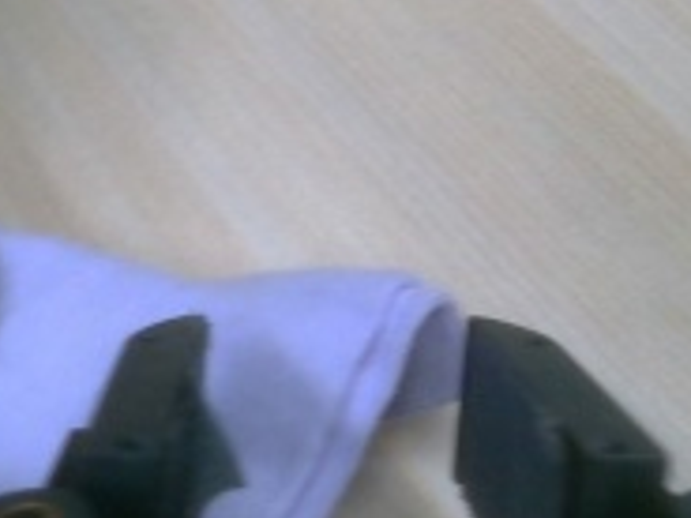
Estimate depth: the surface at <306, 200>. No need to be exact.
It's about 16 centimetres away.
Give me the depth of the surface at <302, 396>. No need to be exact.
About 9 centimetres from the camera.
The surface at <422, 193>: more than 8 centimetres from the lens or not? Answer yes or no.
yes
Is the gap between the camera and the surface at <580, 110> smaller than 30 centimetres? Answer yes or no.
yes
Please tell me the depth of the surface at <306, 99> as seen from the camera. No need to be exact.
About 17 centimetres from the camera.
